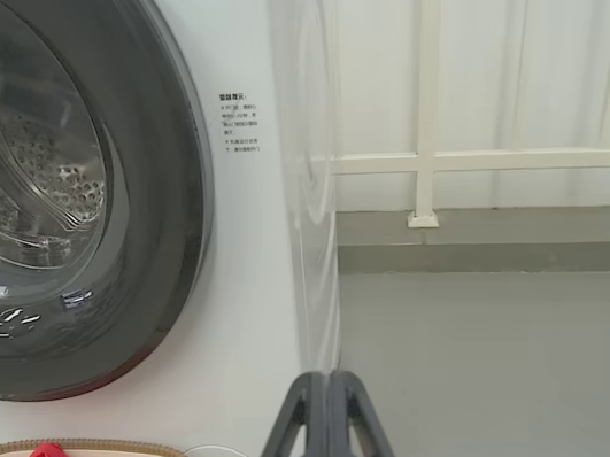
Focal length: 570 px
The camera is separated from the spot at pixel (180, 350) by 54.1 cm.
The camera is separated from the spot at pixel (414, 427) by 77.3 cm.
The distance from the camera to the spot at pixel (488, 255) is 124.4 cm.
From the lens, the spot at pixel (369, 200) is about 135.8 cm away.
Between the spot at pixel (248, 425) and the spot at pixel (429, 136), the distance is 81.5 cm.
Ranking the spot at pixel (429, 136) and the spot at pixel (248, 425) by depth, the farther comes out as the spot at pixel (429, 136).
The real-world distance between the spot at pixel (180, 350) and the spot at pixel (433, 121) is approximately 82.8 cm.
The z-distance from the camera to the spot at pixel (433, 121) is 119.1 cm.
